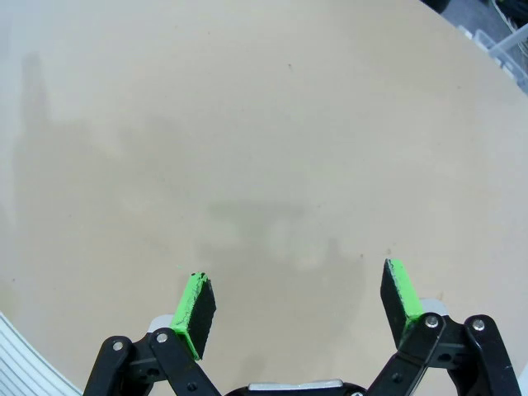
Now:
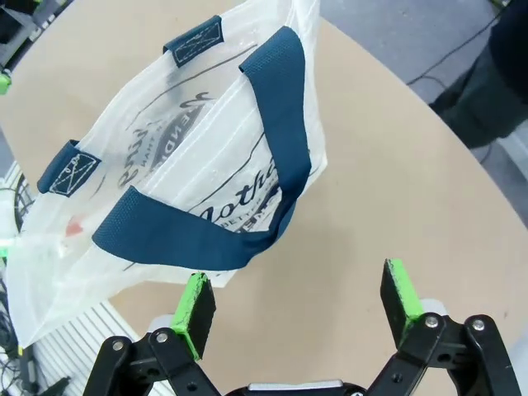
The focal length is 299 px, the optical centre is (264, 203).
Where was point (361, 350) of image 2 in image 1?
hidden
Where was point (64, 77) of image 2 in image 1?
out of view
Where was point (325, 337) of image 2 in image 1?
[330, 310]
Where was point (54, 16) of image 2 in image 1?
out of view
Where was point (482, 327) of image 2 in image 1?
on the gripper
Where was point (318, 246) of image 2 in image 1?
[285, 157]
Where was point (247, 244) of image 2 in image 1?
moved
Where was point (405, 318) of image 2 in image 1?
on the gripper
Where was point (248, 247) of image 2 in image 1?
moved
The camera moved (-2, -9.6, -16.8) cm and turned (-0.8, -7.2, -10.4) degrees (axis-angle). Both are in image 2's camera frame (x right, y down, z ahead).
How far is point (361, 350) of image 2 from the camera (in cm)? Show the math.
Same point in image 1: hidden, so can't triangulate
Depth by eye ≈ 39.6 cm
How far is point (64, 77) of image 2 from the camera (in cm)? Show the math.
Same point in image 1: out of view, so can't triangulate
Depth by eye ≈ 46.0 cm
